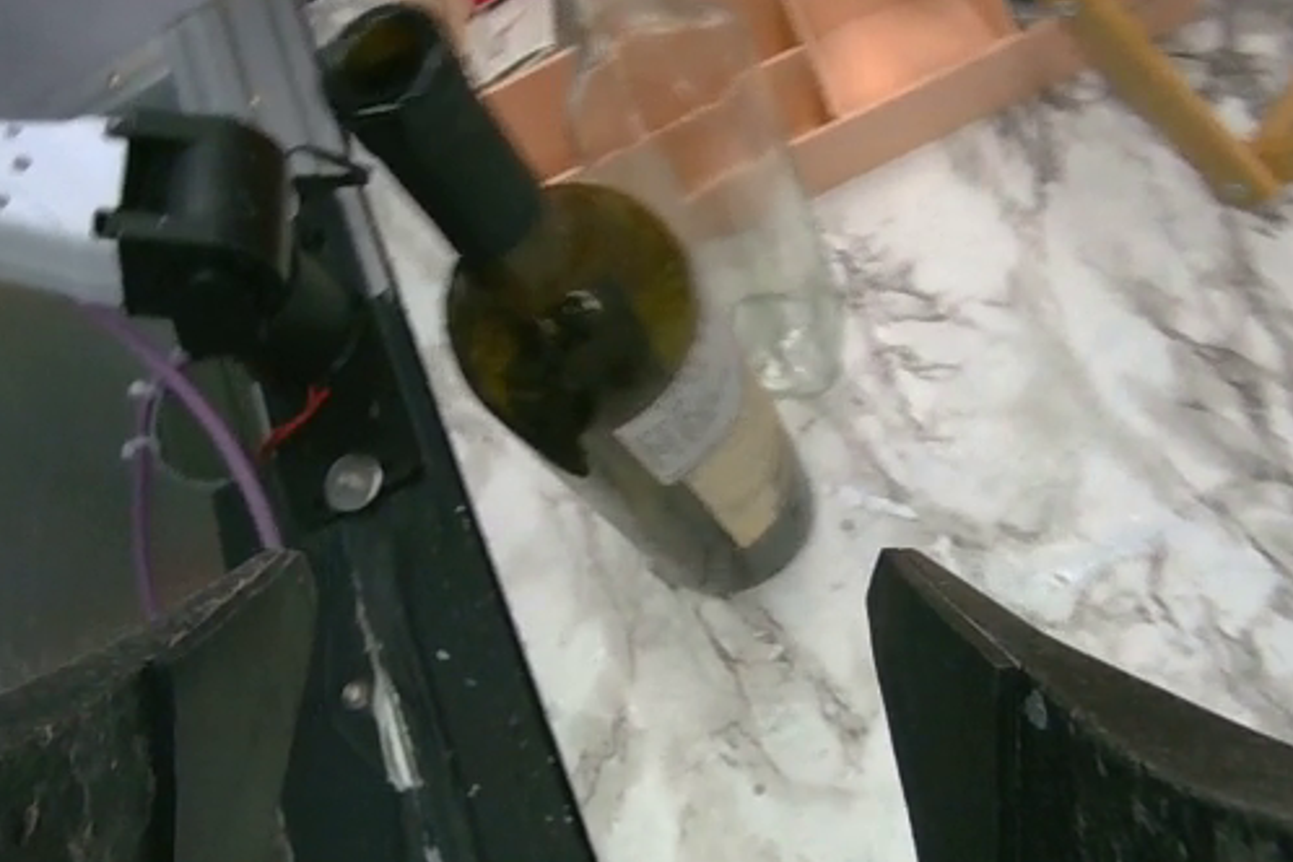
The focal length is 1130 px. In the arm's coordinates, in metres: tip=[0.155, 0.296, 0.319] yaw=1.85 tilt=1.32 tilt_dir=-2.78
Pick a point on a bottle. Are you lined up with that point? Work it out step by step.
Bottle: at (601, 364)
Where the gripper would land, going straight down: (866, 820)
Gap right in the picture ≈ -0.039 m
Gap up in the picture ≈ 0.096 m
Picture right, in the arm's axes = (cos(yaw), sin(yaw)) = (cos(1.85), sin(1.85)) = (-0.276, 0.961)
Picture up, in the arm's axes = (-sin(yaw), cos(yaw)) = (-0.961, -0.276)
Move = gap right × picture right + gap up × picture up = -0.039 × (-0.276, 0.961) + 0.096 × (-0.961, -0.276) = (-0.081, -0.064) m
New position = tip + move = (0.155, 0.296) + (-0.081, -0.064) = (0.074, 0.232) m
Length of the move = √((-0.081)² + (-0.064)²) = 0.103 m
Lined up (within 0.02 m)? 0.103 ≥ 0.02, so no
